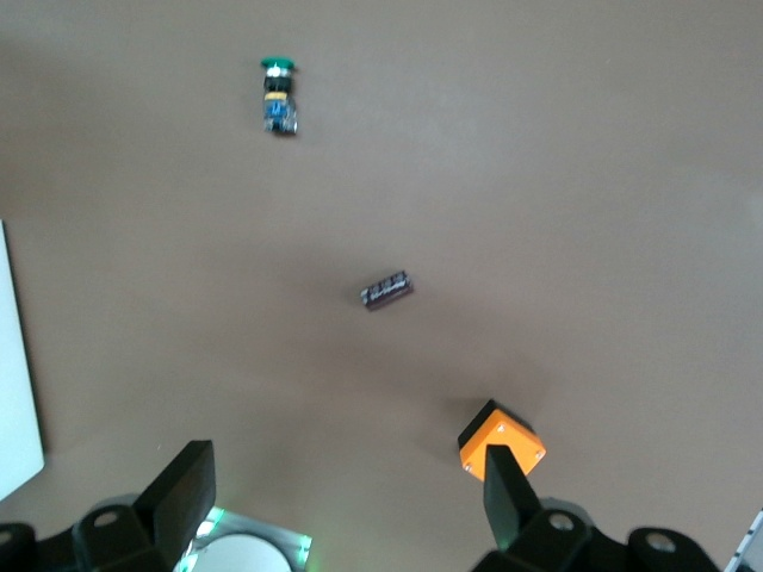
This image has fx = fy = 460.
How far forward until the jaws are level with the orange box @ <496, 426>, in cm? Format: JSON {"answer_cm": 37.8}
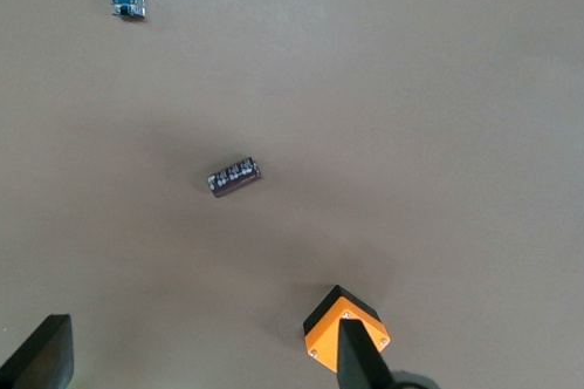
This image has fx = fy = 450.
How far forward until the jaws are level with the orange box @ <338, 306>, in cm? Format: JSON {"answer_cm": 38.3}
